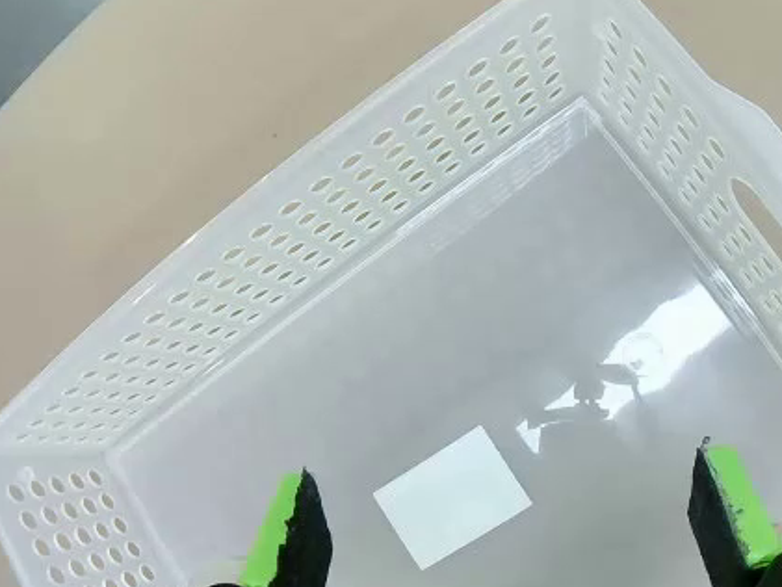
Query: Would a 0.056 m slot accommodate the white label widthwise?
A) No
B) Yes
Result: B
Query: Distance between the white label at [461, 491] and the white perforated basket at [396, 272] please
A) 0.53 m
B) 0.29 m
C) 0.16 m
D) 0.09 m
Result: D
